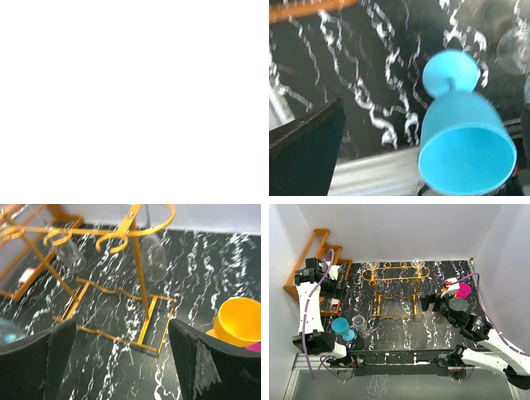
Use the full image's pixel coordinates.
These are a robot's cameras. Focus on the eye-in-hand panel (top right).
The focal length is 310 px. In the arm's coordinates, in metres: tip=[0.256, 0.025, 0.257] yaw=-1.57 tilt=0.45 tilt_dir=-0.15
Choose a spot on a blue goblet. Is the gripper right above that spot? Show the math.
Blue goblet: pixel (464, 141)
Going straight down, the gripper lands at: (420, 1)
Error right in the image ≈ 0.039 m
Error up in the image ≈ -0.117 m
Image right, in the arm's axes = (cos(yaw), sin(yaw)) = (cos(-1.57), sin(-1.57)) = (0.001, -1.000)
Image up, in the arm's axes = (-sin(yaw), cos(yaw)) = (1.000, 0.001)
Move = error right · image right + error up · image up = 0.039 · (0.001, -1.000) + (-0.117) · (1.000, 0.001) = (-0.117, -0.039) m
Target = tip + move = (0.256, 0.025) + (-0.117, -0.039) = (0.139, -0.014) m
Length of the move = √((-0.117)² + (-0.039)²) = 0.123 m
Lined up (within 0.02 m)? 0.123 ≥ 0.02, so no
